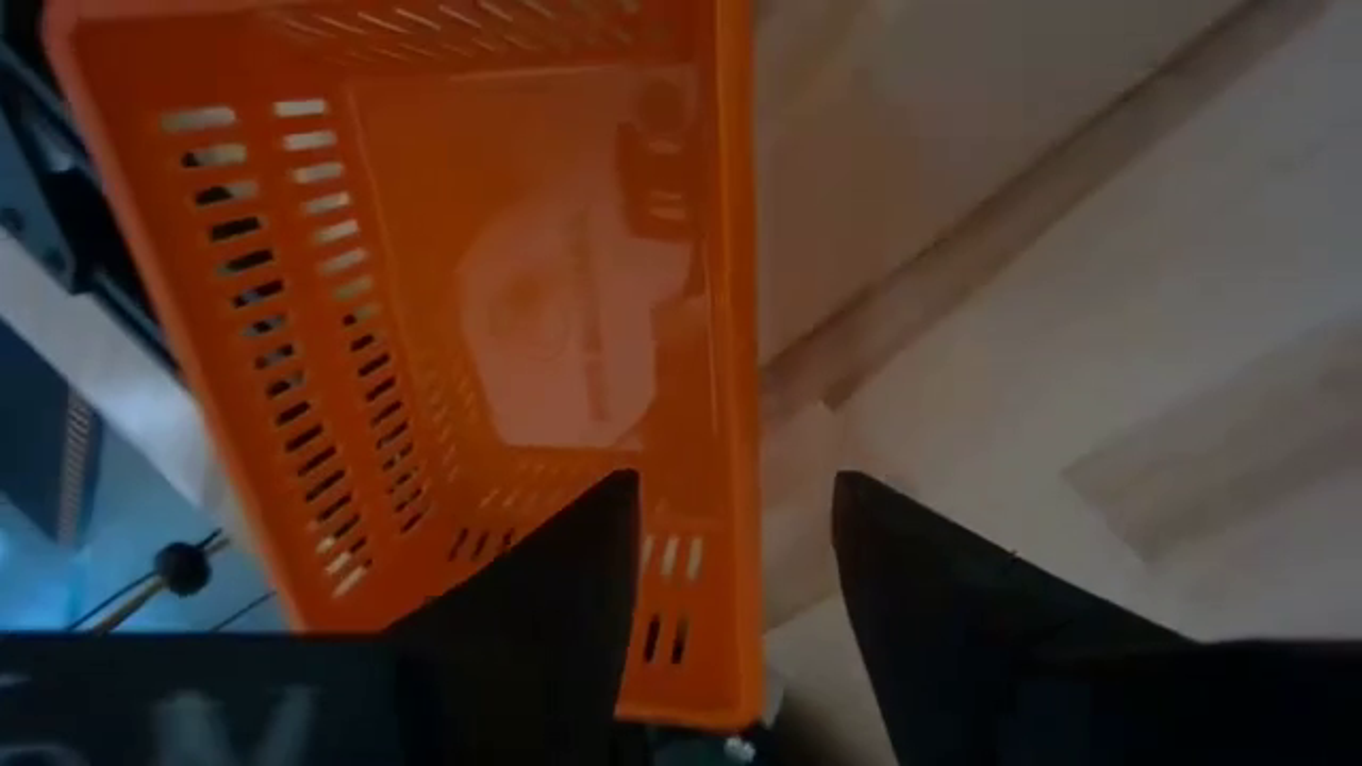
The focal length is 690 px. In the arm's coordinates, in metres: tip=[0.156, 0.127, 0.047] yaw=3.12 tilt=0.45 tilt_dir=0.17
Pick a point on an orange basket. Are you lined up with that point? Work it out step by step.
Orange basket: pixel (490, 320)
Going straight down, the gripper lands at: (843, 371)
Gap right in the picture ≈ -0.096 m
Gap up in the picture ≈ 0.002 m
Picture right, in the arm's axes = (cos(yaw), sin(yaw)) = (cos(3.12), sin(3.12)) = (-1.000, 0.022)
Picture up, in the arm's axes = (-sin(yaw), cos(yaw)) = (-0.022, -1.000)
Move = gap right × picture right + gap up × picture up = -0.096 × (-1.000, 0.022) + 0.002 × (-0.022, -1.000) = (0.096, -0.004) m
Target = tip + move = (0.156, 0.127) + (0.096, -0.004) = (0.252, 0.123) m
Distance to move = √(0.096² + (-0.004)²) = 0.096 m
Lined up (within 0.02 m)? 0.096 ≥ 0.02, so no
